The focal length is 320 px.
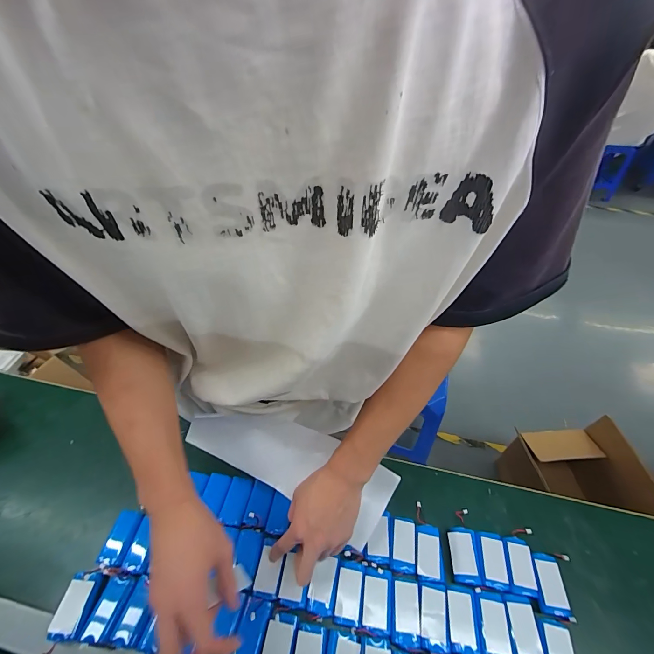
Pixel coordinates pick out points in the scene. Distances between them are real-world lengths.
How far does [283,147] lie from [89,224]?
13.2 cm

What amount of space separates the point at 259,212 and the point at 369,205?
7.0 cm

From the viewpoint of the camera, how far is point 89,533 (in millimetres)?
477

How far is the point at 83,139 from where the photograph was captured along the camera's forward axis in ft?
0.55

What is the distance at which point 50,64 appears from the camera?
0.15 m

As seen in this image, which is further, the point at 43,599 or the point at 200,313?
the point at 43,599

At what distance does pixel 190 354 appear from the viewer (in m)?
0.37

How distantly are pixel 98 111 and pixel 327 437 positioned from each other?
421 mm

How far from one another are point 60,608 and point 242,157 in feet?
1.90

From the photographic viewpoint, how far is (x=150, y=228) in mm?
203

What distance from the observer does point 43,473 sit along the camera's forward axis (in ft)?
1.75

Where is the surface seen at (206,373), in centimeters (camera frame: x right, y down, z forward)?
(-14.0, 5.4, 37.5)

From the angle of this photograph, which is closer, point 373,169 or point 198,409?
point 373,169

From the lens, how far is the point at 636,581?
459mm

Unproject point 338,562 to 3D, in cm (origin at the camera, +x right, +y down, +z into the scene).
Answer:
(1.6, 32.7, 44.7)

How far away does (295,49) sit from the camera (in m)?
0.15

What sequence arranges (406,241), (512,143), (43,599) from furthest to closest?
(43,599) → (406,241) → (512,143)

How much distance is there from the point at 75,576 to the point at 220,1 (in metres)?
0.62

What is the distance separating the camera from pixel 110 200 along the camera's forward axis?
0.19 meters

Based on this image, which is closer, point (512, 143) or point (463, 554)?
point (512, 143)

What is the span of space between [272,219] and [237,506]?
1.508 ft

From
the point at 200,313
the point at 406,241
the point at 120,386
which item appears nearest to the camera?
the point at 406,241

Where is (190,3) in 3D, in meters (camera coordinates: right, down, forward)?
(-0.056, -0.133, 0.132)
